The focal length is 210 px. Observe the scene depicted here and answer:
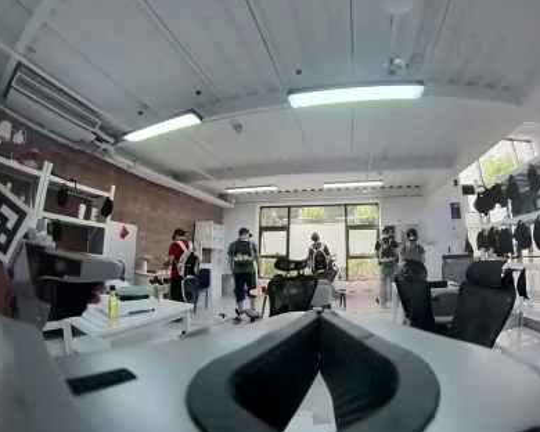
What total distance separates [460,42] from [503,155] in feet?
19.765

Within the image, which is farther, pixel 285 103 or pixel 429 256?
pixel 429 256

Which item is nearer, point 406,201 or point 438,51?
point 438,51

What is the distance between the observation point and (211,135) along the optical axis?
307.2 centimetres

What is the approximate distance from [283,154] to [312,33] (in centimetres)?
223.4

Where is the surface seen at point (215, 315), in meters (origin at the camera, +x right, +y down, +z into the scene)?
(-1.038, 1.770, 3.684)

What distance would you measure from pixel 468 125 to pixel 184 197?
575.7cm

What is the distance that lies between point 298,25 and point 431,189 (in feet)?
13.857

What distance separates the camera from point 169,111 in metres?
2.538

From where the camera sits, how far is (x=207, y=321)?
3.314m

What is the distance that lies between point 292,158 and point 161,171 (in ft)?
9.767

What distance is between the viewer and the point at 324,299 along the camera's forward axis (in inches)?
87.75

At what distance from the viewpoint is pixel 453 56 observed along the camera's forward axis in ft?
3.567

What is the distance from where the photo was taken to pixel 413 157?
3012mm

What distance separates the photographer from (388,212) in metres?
4.161

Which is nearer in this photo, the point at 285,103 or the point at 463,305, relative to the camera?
the point at 463,305

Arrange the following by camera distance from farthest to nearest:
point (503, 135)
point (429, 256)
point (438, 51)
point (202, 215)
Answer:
1. point (202, 215)
2. point (429, 256)
3. point (503, 135)
4. point (438, 51)

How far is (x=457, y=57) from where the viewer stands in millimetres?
1080

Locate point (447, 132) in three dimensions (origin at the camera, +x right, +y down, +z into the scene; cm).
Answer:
(242.0, -120.2, 211.6)

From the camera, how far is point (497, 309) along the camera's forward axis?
64.2 centimetres

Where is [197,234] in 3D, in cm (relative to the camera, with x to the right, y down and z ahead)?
(-175.7, 44.6, 512.2)

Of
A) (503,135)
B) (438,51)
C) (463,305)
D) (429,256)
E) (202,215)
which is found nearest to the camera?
(463,305)

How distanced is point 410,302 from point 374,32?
215.8 cm
